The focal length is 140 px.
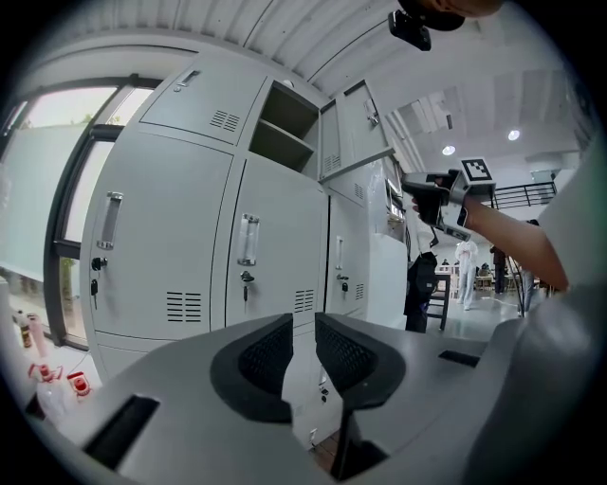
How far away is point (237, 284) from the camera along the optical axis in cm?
28.7

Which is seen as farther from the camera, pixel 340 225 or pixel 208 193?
pixel 340 225

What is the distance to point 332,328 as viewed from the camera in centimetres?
8.6

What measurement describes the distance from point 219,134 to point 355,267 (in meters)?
0.621

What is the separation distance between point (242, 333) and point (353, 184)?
2.215ft

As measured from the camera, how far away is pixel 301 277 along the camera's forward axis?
390mm

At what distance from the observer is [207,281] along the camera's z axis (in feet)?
0.820

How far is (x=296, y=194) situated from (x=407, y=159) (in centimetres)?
646.3

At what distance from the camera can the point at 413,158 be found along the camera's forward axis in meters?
4.260

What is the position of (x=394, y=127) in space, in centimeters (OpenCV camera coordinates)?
(275.6, -357.6, 323.0)

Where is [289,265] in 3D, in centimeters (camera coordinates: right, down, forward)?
(-3.7, 5.7, 37.0)

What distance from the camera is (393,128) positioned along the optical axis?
3267 mm

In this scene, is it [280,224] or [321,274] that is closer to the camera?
[280,224]

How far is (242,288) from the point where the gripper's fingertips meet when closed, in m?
0.236

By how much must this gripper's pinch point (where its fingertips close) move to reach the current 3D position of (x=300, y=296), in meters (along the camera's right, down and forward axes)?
(-0.018, 0.091, 0.272)

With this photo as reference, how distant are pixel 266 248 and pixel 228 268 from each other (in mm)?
97

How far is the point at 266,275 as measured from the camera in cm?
32.8

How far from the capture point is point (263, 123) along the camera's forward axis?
0.406 m

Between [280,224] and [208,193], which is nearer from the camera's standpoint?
[208,193]

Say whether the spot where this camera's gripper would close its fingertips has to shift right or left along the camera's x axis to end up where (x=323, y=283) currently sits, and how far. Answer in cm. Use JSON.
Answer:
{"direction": "right", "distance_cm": 5.5}

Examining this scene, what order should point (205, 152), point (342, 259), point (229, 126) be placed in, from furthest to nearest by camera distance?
1. point (342, 259)
2. point (229, 126)
3. point (205, 152)

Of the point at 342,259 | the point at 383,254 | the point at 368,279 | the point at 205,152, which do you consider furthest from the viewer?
the point at 383,254

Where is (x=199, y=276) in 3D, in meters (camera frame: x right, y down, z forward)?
(-0.205, 0.064, 0.243)

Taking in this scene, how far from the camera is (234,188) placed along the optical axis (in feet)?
0.974

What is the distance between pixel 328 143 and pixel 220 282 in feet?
1.851

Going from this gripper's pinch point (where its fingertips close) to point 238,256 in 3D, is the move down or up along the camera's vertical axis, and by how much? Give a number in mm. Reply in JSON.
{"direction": "up", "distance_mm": 27}

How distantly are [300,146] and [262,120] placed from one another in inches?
7.13
